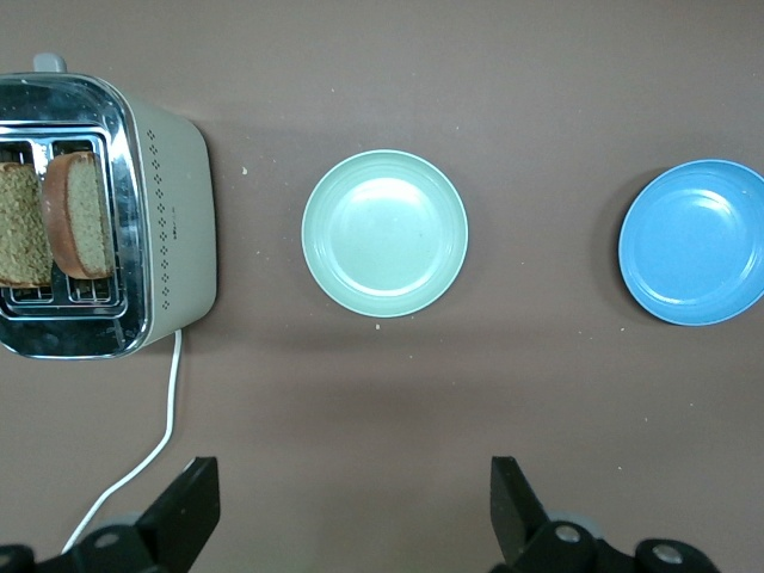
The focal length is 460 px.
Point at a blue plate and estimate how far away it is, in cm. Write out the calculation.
Location: (690, 247)
Edges: (691, 162), (691, 325)
Span in the image = 325 − 162 = 163 px
Physical span ≈ 19.3 cm
Distance from the camera = focal length × physical span ÷ span in the image = 460 × 19.3 ÷ 163 = 54.5 cm
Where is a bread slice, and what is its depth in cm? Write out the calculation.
Location: (75, 220)
Edges: (66, 154), (85, 278)
Span in the image = √((85 − 66)² + (278 − 154)²) = 125 px
Physical span ≈ 10.1 cm
Distance from the camera = focal length × physical span ÷ span in the image = 460 × 10.1 ÷ 125 = 37.2 cm
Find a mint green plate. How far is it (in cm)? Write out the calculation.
Location: (386, 217)
Edges: (302, 233), (467, 233)
Span in the image = 467 − 302 = 165 px
Physical span ≈ 19.7 cm
Distance from the camera = focal length × physical span ÷ span in the image = 460 × 19.7 ÷ 165 = 54.9 cm
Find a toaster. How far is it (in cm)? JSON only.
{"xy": [56, 112], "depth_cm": 38.3}
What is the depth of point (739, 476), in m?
0.612
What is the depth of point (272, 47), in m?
0.543
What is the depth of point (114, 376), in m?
0.611
